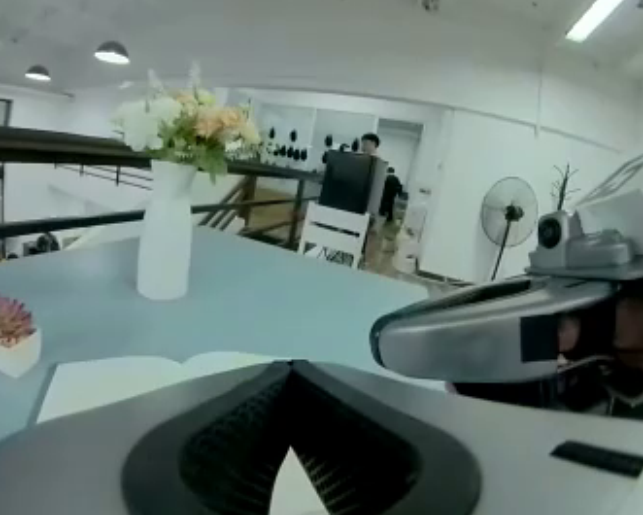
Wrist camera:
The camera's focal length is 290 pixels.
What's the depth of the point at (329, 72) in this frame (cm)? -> 340.0 cm.
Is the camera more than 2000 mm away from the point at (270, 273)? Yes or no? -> no
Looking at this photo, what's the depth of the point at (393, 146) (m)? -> 4.956 m from the camera.
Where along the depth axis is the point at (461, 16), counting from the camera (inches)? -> It's about 111.1 in away.
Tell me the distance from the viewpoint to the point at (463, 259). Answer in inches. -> Approximately 135.7 in.
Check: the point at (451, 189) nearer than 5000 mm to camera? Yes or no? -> yes
